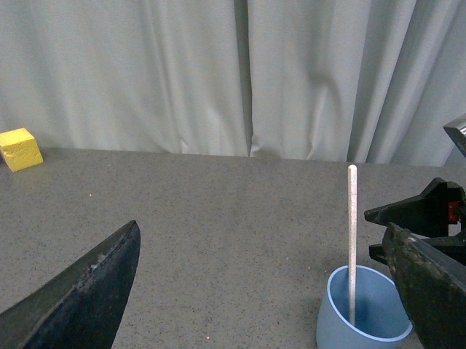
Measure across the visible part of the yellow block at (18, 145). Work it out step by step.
Real size ≈ 8.2 cm
Opposite edges: (13, 130), (26, 168)
Size in pixels = √((26 - 13)² + (168 - 130)²) = 40 px
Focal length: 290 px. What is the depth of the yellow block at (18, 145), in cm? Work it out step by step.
Depth = focal length · real size / size in pixels = 290 · 8.2 / 40 = 59.5 cm
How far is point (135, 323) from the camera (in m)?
0.35
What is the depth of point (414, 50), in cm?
56.8
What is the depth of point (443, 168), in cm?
71.4
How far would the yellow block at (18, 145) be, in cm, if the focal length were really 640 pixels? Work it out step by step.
Depth = focal length · real size / size in pixels = 640 · 8.2 / 40 = 131.2 cm
